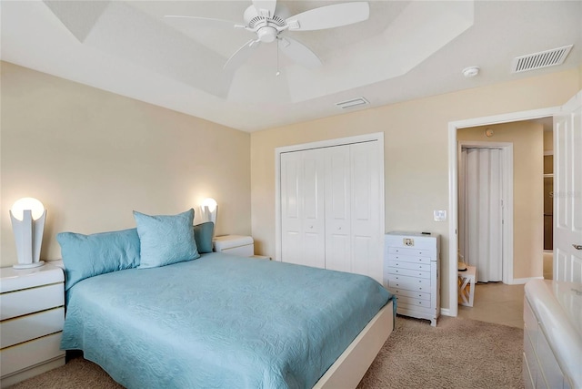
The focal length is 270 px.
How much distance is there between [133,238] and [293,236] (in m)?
2.23

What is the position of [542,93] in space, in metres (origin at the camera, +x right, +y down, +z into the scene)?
(2.32, -0.93, 2.50)

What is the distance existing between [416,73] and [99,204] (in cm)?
335

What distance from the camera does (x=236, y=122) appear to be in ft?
13.0

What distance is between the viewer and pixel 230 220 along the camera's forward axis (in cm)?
421

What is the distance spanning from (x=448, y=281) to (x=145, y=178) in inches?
142

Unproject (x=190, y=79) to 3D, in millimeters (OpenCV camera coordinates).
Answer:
(-999, -1139, 2686)

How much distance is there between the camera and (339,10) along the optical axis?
1545mm

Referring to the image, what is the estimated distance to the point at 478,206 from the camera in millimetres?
4211

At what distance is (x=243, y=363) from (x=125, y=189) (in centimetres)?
255

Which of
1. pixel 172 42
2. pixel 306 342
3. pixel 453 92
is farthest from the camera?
pixel 453 92

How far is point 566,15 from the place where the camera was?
1.70 meters

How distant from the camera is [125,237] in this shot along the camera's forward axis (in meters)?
2.54

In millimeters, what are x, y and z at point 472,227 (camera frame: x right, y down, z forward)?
(2838, 512, 4227)

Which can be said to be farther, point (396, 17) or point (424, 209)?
point (424, 209)

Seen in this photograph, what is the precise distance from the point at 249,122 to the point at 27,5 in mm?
2543

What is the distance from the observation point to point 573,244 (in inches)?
80.0

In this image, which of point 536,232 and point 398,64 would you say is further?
point 536,232

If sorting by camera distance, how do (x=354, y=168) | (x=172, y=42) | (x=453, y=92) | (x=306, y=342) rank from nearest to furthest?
(x=306, y=342) → (x=172, y=42) → (x=453, y=92) → (x=354, y=168)

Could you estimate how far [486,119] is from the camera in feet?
9.00

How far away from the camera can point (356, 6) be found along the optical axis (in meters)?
1.50

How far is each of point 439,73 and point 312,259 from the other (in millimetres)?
2760
